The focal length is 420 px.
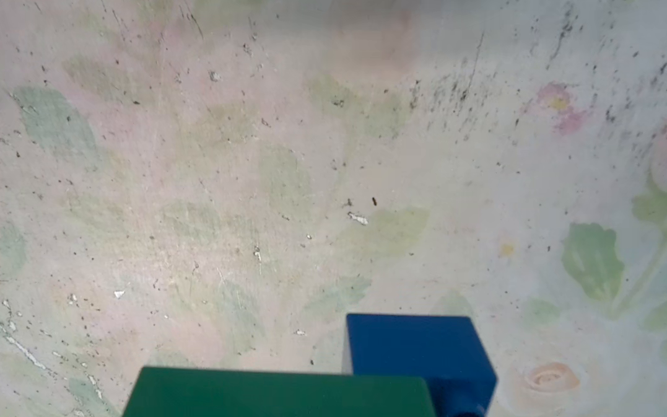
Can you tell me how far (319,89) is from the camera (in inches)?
8.14

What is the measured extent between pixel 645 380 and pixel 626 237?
0.329 feet

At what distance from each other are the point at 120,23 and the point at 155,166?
66mm

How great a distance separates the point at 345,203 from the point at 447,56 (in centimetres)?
8.0

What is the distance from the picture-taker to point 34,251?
225 millimetres

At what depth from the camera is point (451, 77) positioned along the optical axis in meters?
0.210

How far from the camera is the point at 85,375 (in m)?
0.261

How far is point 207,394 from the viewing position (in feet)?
0.246

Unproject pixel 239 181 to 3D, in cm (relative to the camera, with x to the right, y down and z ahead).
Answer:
(-5.1, -1.3, 22.0)

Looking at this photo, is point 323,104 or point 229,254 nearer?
point 323,104

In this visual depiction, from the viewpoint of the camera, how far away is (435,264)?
24.6cm

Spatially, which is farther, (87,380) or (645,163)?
(87,380)

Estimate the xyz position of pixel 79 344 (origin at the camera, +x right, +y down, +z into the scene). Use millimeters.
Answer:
(-170, 85, 252)

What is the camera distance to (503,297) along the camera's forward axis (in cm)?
25.7

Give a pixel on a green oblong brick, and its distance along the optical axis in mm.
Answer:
(279, 416), 74 mm

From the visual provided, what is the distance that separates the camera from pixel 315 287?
0.247m

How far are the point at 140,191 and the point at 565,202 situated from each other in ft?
0.735

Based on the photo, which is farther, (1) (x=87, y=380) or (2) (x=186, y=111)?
(1) (x=87, y=380)
